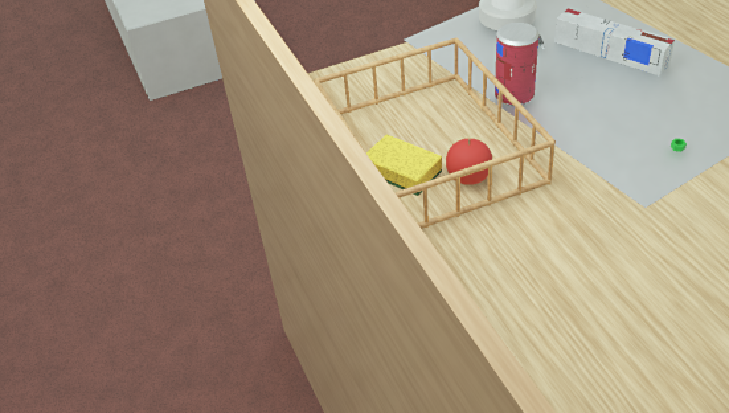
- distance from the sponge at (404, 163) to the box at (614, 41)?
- roughly 0.46 m
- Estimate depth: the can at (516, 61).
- roughly 1.27 m
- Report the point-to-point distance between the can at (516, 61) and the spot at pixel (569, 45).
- roughly 0.22 m
